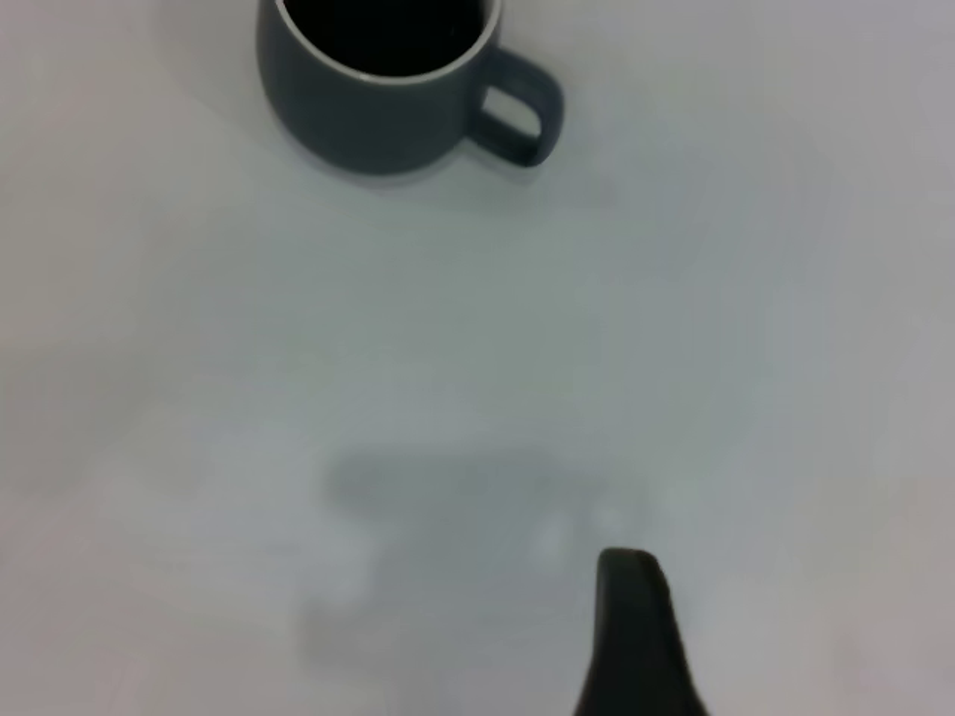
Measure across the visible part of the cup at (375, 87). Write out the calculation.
True size ≈ 12.5 cm
Edge pixels: (264, 87), (558, 87)
Apparent size = 558 − 264 = 294 px
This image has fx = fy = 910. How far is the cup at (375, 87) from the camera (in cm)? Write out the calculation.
Distance from the camera = focal length × true size ÷ apparent size = 910 × 12.5 ÷ 294 = 38.7 cm
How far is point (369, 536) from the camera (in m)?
0.380
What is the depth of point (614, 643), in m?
0.098
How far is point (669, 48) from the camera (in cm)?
45.1
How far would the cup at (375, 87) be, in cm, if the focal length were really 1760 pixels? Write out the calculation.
Distance from the camera = focal length × true size ÷ apparent size = 1760 × 12.5 ÷ 294 = 74.8 cm
